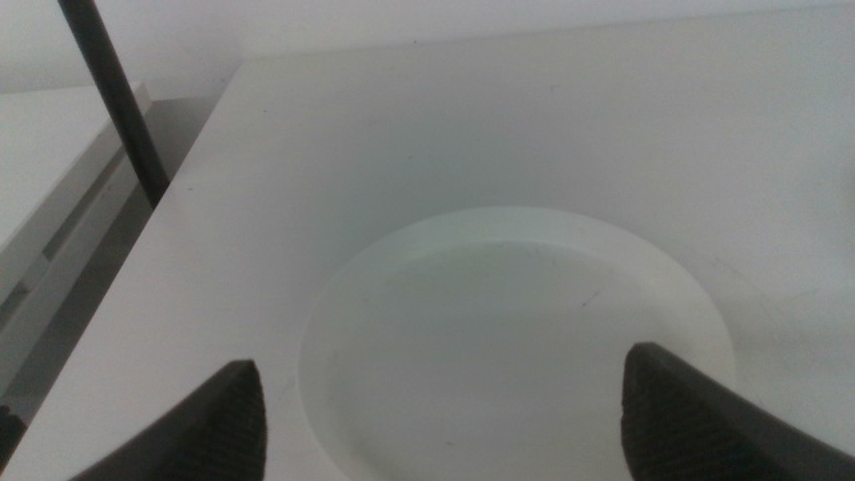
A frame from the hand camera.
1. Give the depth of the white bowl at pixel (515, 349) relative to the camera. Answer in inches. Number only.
11.0
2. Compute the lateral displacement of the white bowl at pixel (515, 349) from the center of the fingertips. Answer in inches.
1.4 right
